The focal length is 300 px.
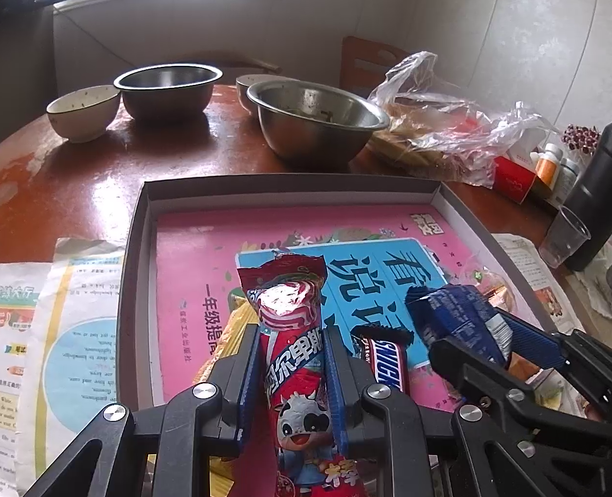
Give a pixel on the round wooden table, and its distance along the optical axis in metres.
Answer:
(58, 176), 0.253 metres

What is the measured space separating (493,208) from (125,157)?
1.680 ft

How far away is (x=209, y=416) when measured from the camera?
0.070 m

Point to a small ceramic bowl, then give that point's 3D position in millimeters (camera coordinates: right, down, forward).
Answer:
[82,110], at (-270, -172, 264)

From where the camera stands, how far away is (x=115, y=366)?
0.108 m

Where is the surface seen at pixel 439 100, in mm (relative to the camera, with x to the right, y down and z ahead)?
(190, -210, 361)

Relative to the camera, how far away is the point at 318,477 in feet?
0.268

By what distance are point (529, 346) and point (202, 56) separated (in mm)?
1291

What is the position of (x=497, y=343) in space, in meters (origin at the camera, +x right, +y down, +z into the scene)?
(0.099, 0.048, 0.127)

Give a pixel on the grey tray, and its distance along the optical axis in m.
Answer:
[133,264], 0.161 m

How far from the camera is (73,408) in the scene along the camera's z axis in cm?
11.3

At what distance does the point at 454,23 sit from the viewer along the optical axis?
33.53 inches

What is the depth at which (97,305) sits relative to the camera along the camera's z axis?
6.48 inches

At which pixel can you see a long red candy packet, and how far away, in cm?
(297, 361), 10.3 cm

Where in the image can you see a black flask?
(609,186)

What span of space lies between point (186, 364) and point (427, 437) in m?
0.129

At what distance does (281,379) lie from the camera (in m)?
0.101

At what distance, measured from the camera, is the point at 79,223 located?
213 millimetres

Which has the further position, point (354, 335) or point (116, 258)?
point (116, 258)

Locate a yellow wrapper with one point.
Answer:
[233, 337]

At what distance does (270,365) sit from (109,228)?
0.653 feet

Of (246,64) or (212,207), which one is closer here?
(212,207)

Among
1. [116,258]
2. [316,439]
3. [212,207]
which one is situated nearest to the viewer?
[316,439]
